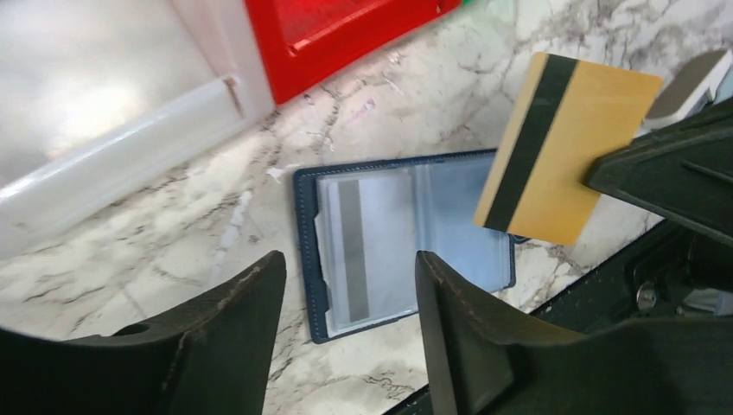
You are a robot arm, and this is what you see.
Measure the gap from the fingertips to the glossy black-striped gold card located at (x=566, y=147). 107 millimeters in a straight line.
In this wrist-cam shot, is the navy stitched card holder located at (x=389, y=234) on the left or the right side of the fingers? Right, no doubt.
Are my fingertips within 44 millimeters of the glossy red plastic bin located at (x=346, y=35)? no
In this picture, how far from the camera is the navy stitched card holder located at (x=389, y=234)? I'd say 236 millimeters.
